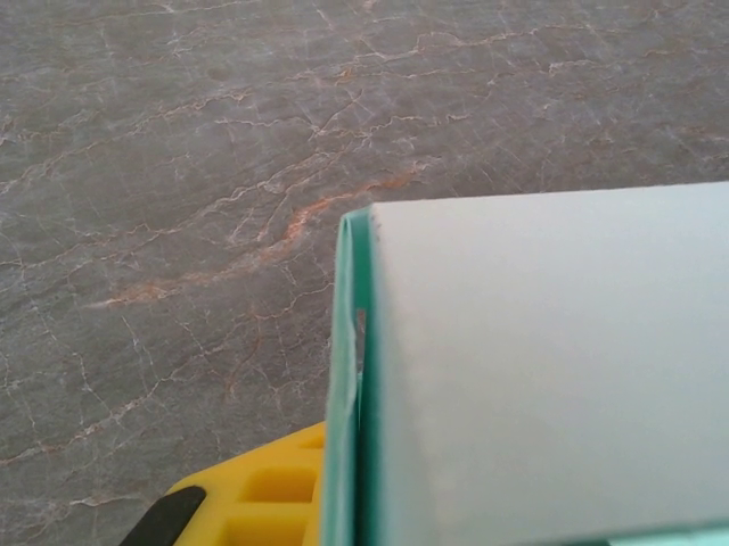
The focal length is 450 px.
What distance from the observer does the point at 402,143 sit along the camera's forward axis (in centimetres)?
25.9

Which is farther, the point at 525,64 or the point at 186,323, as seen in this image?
the point at 525,64

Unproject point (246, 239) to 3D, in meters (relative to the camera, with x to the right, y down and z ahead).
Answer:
(-0.055, -0.017, 0.219)

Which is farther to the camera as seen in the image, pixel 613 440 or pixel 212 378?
pixel 212 378

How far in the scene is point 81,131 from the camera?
0.787 feet

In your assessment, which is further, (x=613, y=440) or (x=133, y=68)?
(x=133, y=68)

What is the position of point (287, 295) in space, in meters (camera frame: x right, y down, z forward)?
(-0.033, 0.010, 0.208)

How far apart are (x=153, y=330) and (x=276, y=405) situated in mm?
63

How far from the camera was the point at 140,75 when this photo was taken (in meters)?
0.264

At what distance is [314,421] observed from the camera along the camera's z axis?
18.3cm

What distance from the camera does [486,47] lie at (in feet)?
1.015

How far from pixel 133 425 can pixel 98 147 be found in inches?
5.90

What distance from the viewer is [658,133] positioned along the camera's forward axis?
28.6cm

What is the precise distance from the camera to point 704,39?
1.119 feet

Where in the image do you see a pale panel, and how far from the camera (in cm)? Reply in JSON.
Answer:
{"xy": [547, 364], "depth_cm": 4.4}

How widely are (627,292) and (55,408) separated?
0.202 m

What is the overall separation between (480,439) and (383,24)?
32.9cm

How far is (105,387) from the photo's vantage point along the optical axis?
0.181m
